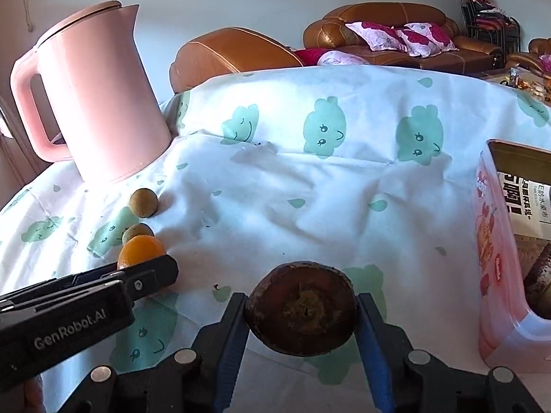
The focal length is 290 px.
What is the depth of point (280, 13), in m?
2.003
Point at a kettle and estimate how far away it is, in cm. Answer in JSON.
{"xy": [111, 124], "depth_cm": 27.0}
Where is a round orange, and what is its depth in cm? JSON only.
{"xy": [141, 248], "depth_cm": 16.5}
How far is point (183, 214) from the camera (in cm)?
22.4
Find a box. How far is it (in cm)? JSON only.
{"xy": [519, 341], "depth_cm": 8.9}
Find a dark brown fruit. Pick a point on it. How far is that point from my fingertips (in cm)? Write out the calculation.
Where the fingertips would meet: pixel (301, 305), depth ≈ 12.9 cm
Dark brown fruit: pixel (300, 310), depth ≈ 10.2 cm
Forward = object depth - fingertip depth = 10.2 - 12.9 = -2.7 cm
Right of the fingertips ≈ -0.1 cm
Down from the fingertips ≈ -0.6 cm
Distance = √(forward² + right² + down²) = √((-2.7)² + (-0.1)² + (-0.6)²) = 2.8 cm
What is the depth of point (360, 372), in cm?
12.2
